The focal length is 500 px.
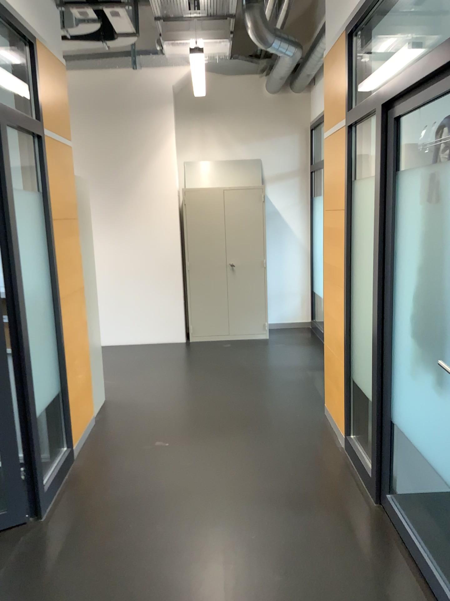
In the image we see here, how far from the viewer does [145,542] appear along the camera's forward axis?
8.02 ft

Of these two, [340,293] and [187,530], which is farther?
[340,293]

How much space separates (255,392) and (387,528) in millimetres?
2063

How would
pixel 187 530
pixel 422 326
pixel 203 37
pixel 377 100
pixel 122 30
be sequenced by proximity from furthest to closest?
1. pixel 203 37
2. pixel 122 30
3. pixel 187 530
4. pixel 377 100
5. pixel 422 326

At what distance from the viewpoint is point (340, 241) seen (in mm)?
3199

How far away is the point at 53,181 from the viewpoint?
3088 millimetres

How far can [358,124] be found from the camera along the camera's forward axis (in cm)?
295

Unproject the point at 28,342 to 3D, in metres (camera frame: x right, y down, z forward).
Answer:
(-1.02, 0.25, 2.61)

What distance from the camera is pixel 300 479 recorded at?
298 cm

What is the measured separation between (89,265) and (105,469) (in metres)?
1.62

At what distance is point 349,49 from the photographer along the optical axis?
2912 millimetres

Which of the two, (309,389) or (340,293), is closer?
(340,293)

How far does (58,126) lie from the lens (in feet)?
10.3

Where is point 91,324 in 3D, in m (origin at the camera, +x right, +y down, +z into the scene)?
(-1.06, 0.24, 4.01)

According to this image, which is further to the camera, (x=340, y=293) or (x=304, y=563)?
(x=340, y=293)

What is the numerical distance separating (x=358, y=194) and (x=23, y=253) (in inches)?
75.4

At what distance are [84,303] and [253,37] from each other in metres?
2.75

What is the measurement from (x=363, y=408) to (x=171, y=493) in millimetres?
1237

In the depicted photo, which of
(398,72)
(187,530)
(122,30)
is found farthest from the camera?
(122,30)

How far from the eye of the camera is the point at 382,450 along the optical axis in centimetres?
262

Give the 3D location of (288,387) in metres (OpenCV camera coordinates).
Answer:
(0.59, 0.85, 4.57)

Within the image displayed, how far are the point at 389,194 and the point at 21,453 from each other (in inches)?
88.3

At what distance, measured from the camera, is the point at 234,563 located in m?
2.28
